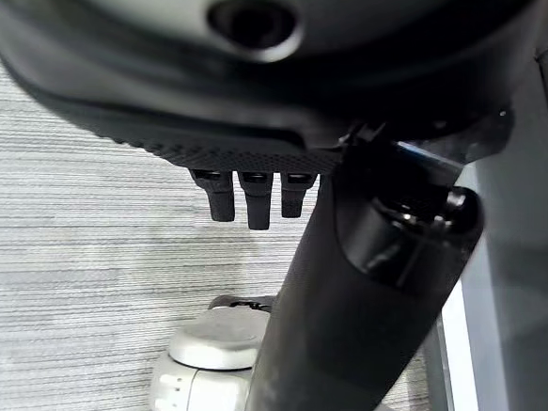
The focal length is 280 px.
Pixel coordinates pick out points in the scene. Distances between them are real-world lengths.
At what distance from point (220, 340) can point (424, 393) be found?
57.9 centimetres

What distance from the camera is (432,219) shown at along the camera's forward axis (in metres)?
0.059

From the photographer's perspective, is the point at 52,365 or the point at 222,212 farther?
the point at 52,365

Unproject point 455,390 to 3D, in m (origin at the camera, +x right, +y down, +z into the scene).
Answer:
(0.305, 0.311, 0.440)

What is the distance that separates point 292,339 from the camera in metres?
0.074

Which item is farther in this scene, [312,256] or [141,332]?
[141,332]

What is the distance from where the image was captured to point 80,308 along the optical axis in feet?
1.738

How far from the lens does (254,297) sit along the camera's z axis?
572 mm

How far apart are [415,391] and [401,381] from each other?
0.038 meters

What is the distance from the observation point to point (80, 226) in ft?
1.845

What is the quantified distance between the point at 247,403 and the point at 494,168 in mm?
608

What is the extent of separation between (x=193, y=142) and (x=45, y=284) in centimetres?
62.7

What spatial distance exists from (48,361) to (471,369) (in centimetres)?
72.2

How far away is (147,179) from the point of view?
60.0 centimetres

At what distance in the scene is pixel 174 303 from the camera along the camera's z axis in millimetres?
551

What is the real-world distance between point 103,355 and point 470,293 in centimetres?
65.5

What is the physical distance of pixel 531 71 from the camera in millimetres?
575

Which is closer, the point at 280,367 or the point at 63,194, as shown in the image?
the point at 280,367

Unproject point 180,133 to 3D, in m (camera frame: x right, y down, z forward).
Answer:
(-0.020, -0.015, 0.063)

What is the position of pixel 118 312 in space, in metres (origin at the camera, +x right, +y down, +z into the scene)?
(-0.286, 0.199, 0.537)

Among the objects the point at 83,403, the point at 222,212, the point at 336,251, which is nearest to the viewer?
the point at 336,251

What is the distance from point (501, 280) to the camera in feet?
1.544

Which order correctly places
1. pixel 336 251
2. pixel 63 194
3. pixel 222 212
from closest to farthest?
pixel 336 251 → pixel 222 212 → pixel 63 194
